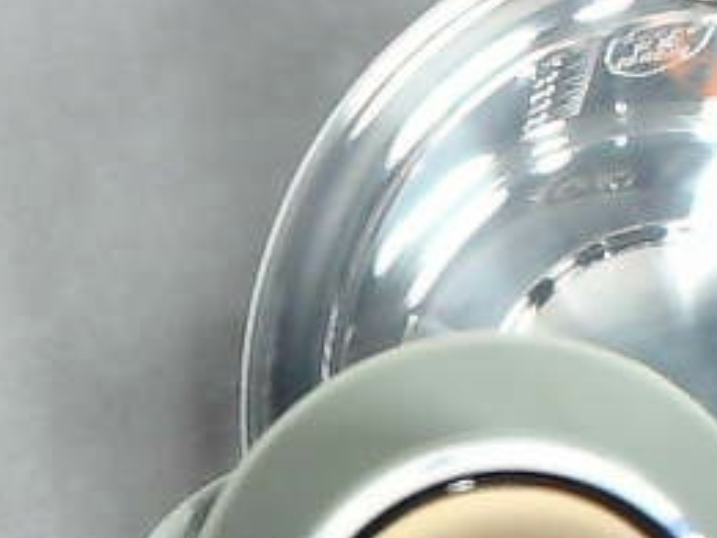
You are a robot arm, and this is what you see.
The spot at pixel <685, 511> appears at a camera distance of 10.2 centimetres.
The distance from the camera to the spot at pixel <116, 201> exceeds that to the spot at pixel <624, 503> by 34.5 centimetres.
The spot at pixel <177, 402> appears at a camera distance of 41.7 centimetres.
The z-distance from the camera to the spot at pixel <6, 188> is 44.1 centimetres.
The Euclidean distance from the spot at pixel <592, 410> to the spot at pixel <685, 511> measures 1.2 centimetres.
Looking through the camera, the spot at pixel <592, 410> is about 10.8 centimetres away.
